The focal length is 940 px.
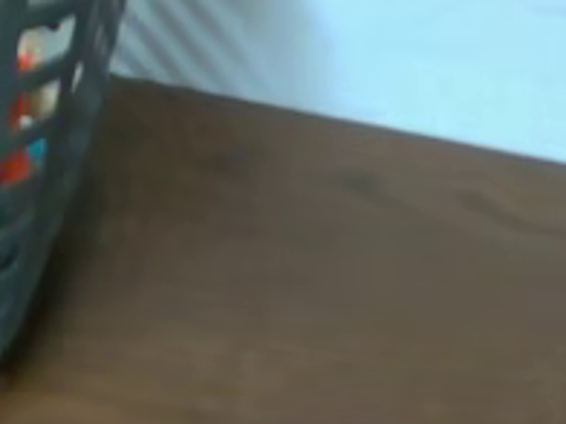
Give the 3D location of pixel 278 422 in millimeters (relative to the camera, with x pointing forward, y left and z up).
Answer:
(430, 4, -93)

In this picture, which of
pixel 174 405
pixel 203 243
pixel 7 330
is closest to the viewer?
pixel 7 330

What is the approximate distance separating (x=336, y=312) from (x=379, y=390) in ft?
0.180

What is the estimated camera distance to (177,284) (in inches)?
19.25

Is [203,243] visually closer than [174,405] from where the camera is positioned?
No

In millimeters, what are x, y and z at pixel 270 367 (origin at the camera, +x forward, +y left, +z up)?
(456, 8, -73)

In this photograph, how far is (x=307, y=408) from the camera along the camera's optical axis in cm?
44.1

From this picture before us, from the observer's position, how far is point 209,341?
46.1 cm

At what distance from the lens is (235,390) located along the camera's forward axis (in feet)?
1.437

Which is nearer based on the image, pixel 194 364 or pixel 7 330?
pixel 7 330

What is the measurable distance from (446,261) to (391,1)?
7.20 inches

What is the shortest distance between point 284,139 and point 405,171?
0.083 m

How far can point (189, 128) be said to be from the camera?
62.5 cm

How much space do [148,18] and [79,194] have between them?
16.7 cm

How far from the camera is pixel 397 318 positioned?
51.1 cm

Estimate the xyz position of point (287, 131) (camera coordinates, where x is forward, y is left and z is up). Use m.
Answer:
(0.651, -0.001, 0.056)

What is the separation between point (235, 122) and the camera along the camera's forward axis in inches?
25.29

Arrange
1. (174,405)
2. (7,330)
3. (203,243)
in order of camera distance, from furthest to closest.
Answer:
(203,243), (174,405), (7,330)

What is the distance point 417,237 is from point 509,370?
108 millimetres

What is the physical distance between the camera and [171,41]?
65.2 centimetres

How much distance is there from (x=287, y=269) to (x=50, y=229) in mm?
156

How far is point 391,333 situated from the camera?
19.62 inches

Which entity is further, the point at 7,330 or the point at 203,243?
the point at 203,243
